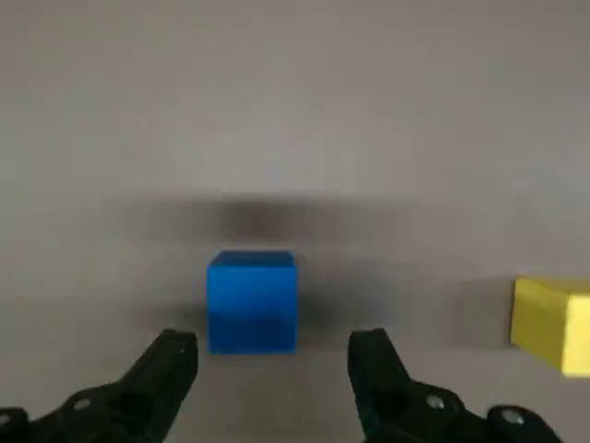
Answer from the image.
The camera sees pixel (9, 150) at a depth of 8.8in.
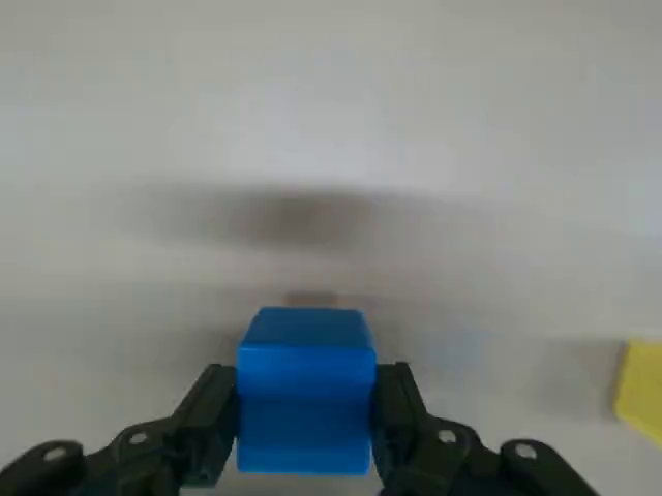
The camera sees pixel (621, 312) at a depth of 9.5in.
